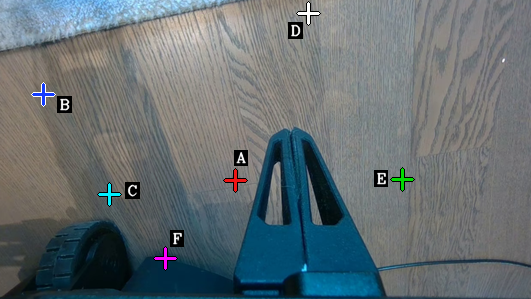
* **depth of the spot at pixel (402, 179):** 45 centimetres
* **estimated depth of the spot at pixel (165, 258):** 53 centimetres
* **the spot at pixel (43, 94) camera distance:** 41 centimetres
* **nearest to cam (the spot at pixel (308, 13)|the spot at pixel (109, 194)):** the spot at pixel (308, 13)
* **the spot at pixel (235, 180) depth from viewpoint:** 46 centimetres
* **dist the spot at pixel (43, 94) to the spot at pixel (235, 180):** 31 centimetres
